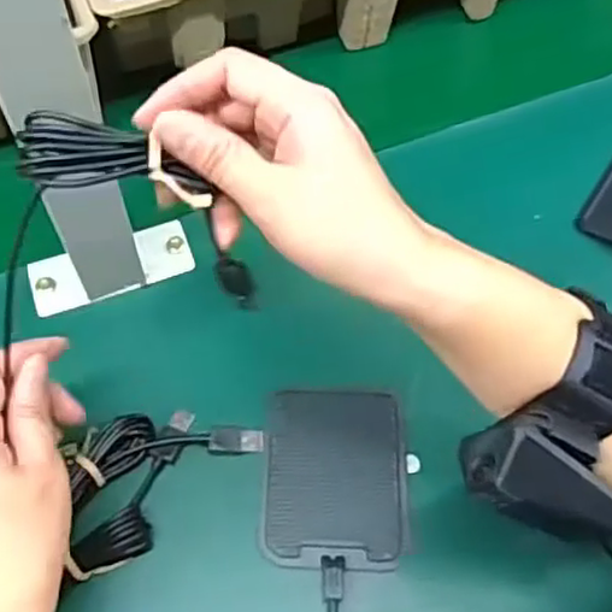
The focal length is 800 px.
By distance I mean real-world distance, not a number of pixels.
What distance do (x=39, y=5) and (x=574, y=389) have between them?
0.844 ft

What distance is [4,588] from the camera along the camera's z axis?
335 millimetres

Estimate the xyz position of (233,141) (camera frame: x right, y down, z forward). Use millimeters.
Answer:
(-29, -65, 306)

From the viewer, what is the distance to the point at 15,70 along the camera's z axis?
0.306m

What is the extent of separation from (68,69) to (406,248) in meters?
0.155

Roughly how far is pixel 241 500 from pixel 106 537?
0.237 ft

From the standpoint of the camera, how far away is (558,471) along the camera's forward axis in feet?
1.055

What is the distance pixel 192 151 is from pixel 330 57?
1.138ft

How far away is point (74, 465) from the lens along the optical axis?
42.7 centimetres

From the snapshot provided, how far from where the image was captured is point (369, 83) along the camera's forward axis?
25.08 inches

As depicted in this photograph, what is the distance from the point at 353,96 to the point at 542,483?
40.2 centimetres

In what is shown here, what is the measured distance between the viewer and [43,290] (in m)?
0.487

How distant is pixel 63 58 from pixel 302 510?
0.261 metres

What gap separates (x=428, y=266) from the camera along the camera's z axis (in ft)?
0.997

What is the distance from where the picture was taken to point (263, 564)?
1.397 ft

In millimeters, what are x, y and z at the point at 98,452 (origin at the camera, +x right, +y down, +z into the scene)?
(-113, 78, 435)

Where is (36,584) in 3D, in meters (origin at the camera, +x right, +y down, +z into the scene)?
(-0.114, 0.117, 0.342)

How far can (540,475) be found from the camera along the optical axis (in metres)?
0.319
